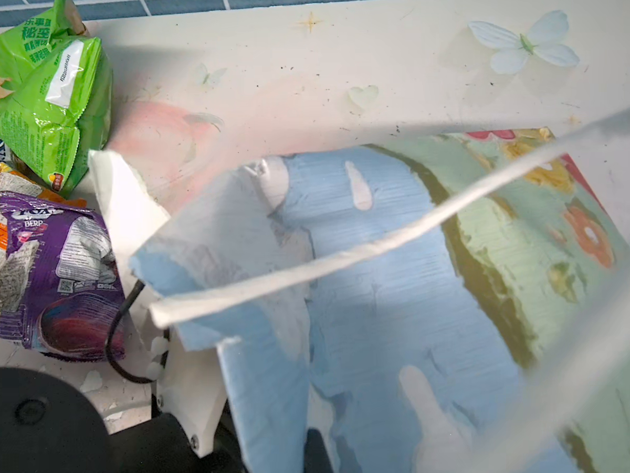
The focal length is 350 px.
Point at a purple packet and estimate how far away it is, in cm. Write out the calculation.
Pixel: (58, 279)
Endpoints: (59, 358), (63, 204)
Apparent size = √((63 − 59)² + (358 − 204)²) = 154 px
Physical size ≈ 13.3 cm
Distance from the camera = focal length × physical size / apparent size = 350 × 13.3 / 154 = 30.2 cm
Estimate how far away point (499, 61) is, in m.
0.397
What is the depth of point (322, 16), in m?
0.463
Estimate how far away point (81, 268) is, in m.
0.318
